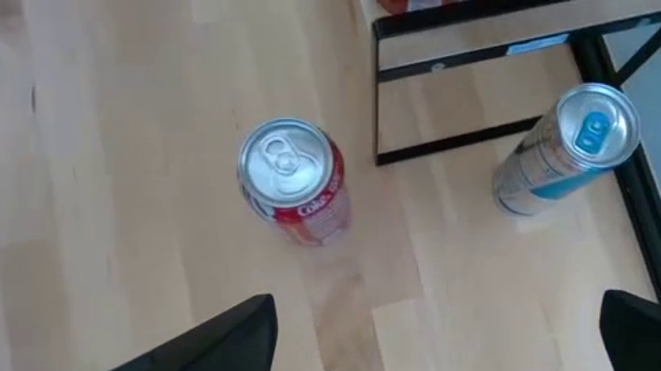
To stop the silver can at (571, 145) from being pushed sideways into the red can at (292, 174), which side of the silver can at (571, 145) should a stopper go on, left or right, as the camera sees it? Answer: Left
In the camera's image, would moving the silver can at (571, 145) straight to the right head it toward the red can at (292, 174)? Answer: No
